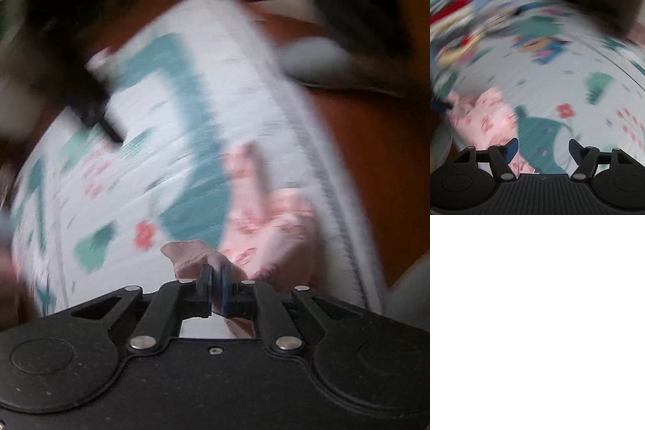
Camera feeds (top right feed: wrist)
Distance of the point at 503,40 relative to the mat at 561,82?
Answer:
16.5 inches
Is the camera more than 30 inches away from the mat at 561,82? Yes or no?
Answer:
no
Not the pixel distance, the real one: how far is the point at 465,84 from the point at 605,77?
Answer:
24.0 inches
What is the distance between the camera and the point at 605,77?
Answer:
18.5 inches
Depth estimate for the point at 629,81, please.
Answer:
18.4 inches
